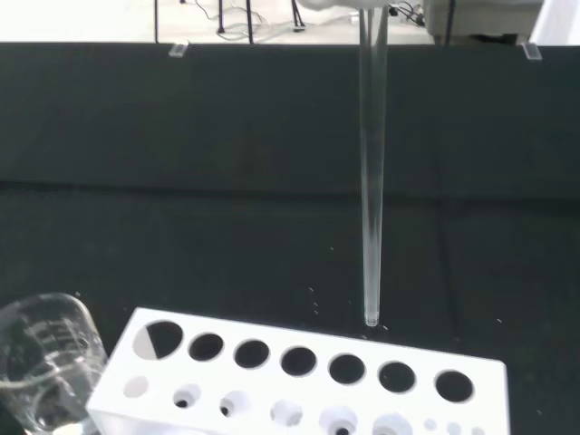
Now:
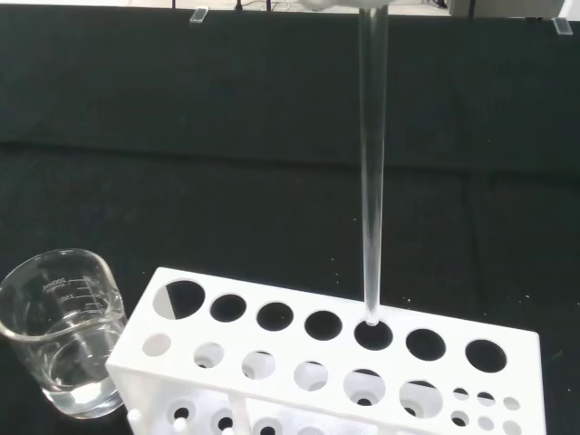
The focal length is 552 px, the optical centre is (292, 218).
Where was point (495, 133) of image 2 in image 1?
[466, 160]
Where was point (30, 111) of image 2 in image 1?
[11, 149]
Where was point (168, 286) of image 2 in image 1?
[147, 327]
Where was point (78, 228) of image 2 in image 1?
[60, 266]
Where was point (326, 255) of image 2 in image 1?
[305, 286]
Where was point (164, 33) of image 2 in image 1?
[144, 68]
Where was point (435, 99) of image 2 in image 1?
[408, 127]
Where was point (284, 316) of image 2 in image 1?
[260, 353]
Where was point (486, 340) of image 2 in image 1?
[454, 371]
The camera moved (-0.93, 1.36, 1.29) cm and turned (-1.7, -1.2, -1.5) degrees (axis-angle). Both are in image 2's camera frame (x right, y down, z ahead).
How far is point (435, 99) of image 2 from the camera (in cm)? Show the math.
Match in image 1: (408, 127)
Lens distortion: small
Without the rotation = (408, 127) rotated by (1.7, 1.2, 1.5) degrees = (423, 113)
Disparity in y = 113 - 99 = 14 px
Pixels from centre = 113 - 218 = -105 px
Depth = (focal length × move down - pixels from centre × move ahead) / disparity = (552 × 1.36 - (-105) × 1.29) / 14 = (750.72 - (-135.45)) / 14 = 886.17 / 14 = 63.3 cm
